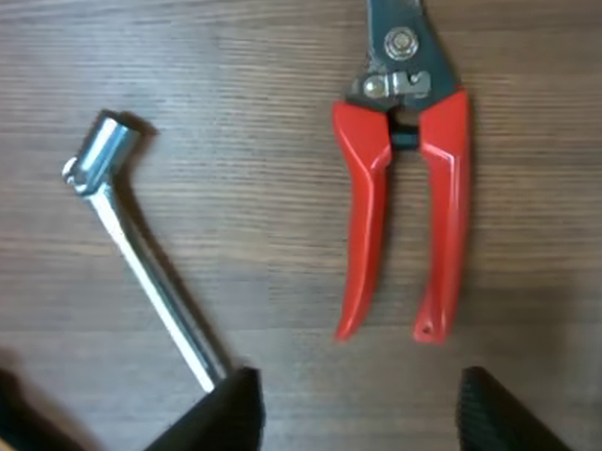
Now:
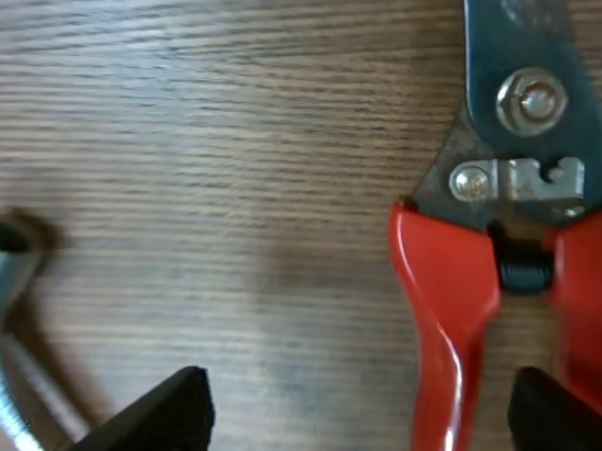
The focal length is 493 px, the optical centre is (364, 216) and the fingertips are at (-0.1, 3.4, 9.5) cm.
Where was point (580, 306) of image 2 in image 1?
[433, 152]
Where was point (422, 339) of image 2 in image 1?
[351, 170]
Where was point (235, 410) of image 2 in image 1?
[244, 240]
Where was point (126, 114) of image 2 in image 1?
[189, 57]
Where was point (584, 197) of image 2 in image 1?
[432, 91]
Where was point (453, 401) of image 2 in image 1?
[368, 200]
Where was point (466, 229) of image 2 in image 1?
[371, 110]
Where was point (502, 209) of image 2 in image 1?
[392, 102]
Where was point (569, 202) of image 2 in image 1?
[424, 94]
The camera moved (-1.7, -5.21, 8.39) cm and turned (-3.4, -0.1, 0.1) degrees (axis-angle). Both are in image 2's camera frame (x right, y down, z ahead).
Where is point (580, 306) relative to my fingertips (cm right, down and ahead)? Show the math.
Match in image 1: (433, 152)
Lens distortion: small
With the camera's turn undone = (433, 152) rotated by (3.4, 0.1, -0.1) degrees = (434, 122)
Shift in y = 122 - 306 = -184 px
Pixels from centre = 122 - 216 = -94 px
Depth = (focal length · move down - pixels from centre · move ahead) / shift = (493 · (-5.21) - (-94) · 8.39) / (-184) = (-2568.53 - (-788.66)) / (-184) = -1779.87 / (-184) = 9.7 cm
Right of the camera = (x - centre x) · depth / focal length = (580 - 364) · 9.7 / 493 = 4.2 cm
Down from the camera = (y - centre y) · depth / focal length = (306 - 216) · 9.7 / 493 = 1.8 cm
From the fingertips = (right, down, depth) - fingertips = (4.2, 1.8, 9.7) - (-0.1, 3.4, 9.5) = (4.3, -1.6, 0.2) cm
If I closed now, would that point be between the fingertips? maybe
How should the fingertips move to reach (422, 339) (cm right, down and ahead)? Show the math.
Match in image 1: (351, 170)
Lens distortion: small
With the camera's turn undone = (351, 170) rotated by (3.4, 0.1, -0.1) degrees = (352, 140)
Shift in y = 140 - 339 = -199 px
Pixels from centre = 140 - 216 = -76 px
Depth = (focal length · move down - pixels from centre · move ahead) / shift = (493 · (-5.21) - (-76) · 8.39) / (-199) = (-2568.53 - (-637.64)) / (-199) = -1930.89 / (-199) = 9.7 cm
Right of the camera = (x - centre x) · depth / focal length = (422 - 364) · 9.7 / 493 = 1.1 cm
Down from the camera = (y - centre y) · depth / focal length = (339 - 216) · 9.7 / 493 = 2.4 cm
From the fingertips = (right, down, depth) - fingertips = (1.1, 2.4, 9.7) - (-0.1, 3.4, 9.5) = (1.2, -1.0, 0.2) cm
If I closed now, would that point be between the fingertips? maybe
